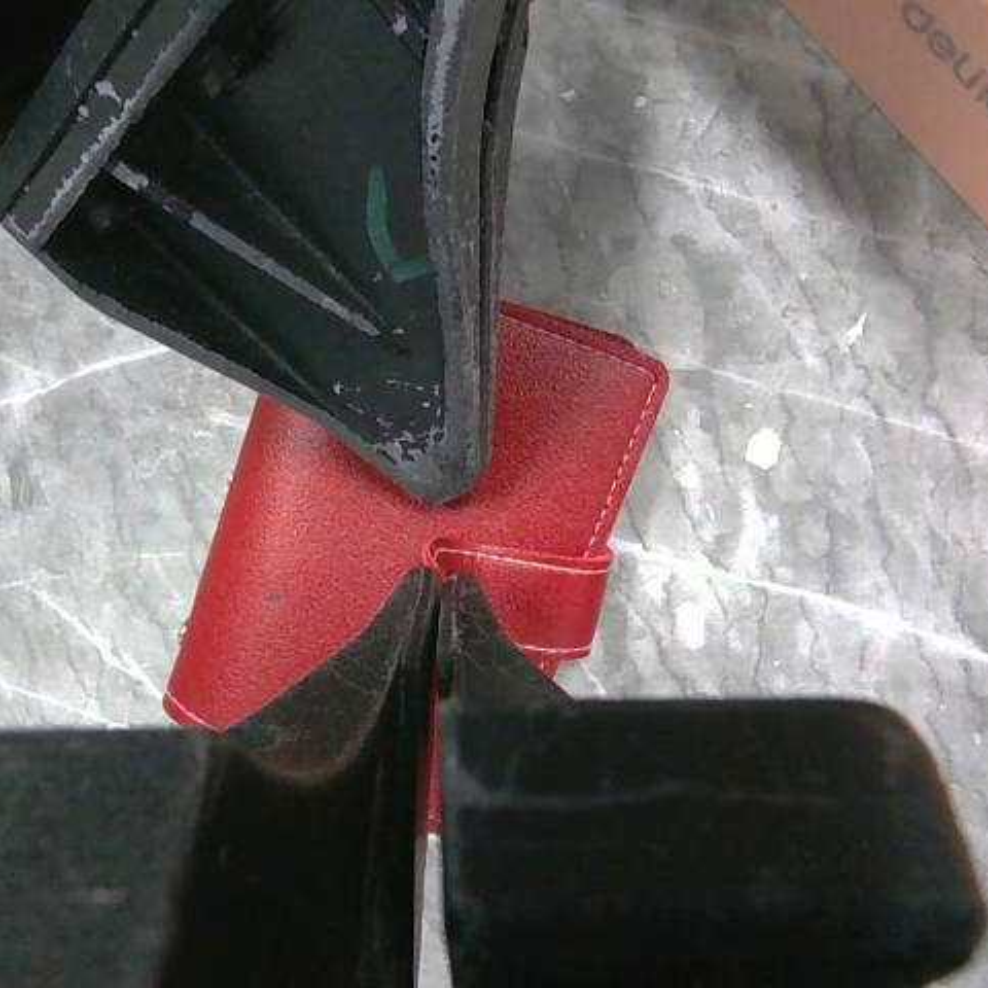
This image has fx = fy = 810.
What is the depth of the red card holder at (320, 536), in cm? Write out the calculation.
Real size ≈ 7.9 cm
Edges: (233, 480), (605, 589)
Size in the image = √((605 - 233)² + (589 - 480)²) = 388 px
Distance = focal length × real size / size in the image = 810 × 7.9 / 388 = 16.5 cm
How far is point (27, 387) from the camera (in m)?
0.188
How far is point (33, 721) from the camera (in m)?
0.193
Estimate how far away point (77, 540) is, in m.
0.189
